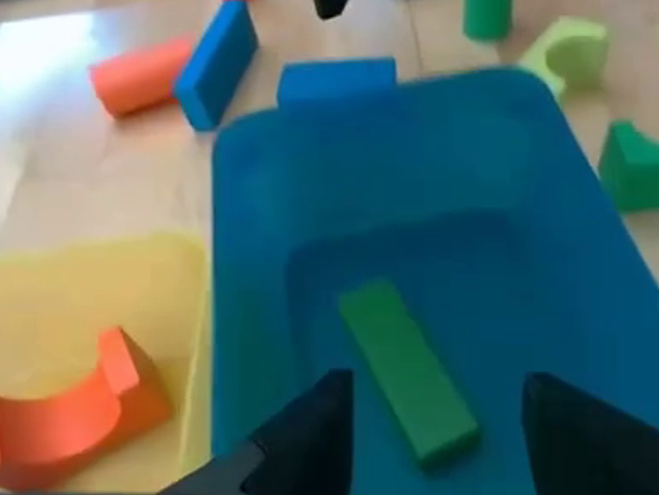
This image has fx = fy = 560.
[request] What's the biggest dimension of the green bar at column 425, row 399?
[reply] Around 75 mm.
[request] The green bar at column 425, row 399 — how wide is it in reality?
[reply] Around 23 mm.
